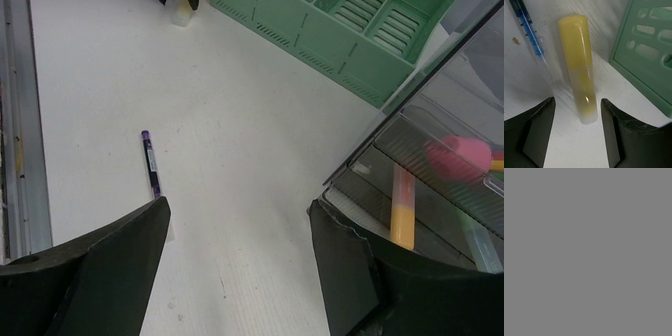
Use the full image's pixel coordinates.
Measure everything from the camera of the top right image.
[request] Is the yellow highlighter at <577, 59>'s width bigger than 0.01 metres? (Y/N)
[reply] Y.
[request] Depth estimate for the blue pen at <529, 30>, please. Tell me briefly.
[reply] The depth of the blue pen at <529, 30> is 0.113 metres.
